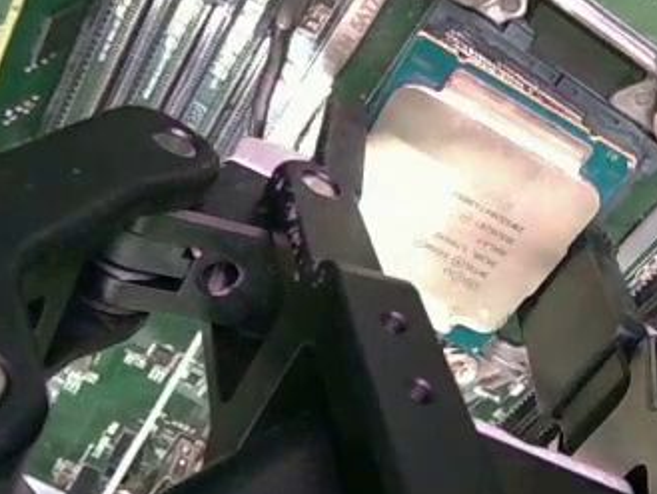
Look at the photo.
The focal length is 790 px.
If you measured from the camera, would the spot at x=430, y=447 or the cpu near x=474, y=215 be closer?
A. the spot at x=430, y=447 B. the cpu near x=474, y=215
A
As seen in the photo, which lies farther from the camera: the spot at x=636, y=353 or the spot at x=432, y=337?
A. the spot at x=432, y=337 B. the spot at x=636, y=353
B
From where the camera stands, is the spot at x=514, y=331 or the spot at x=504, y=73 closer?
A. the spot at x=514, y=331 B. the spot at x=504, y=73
B
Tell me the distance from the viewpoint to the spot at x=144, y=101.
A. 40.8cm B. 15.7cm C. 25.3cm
B
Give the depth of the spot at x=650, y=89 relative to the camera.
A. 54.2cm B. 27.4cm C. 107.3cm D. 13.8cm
D
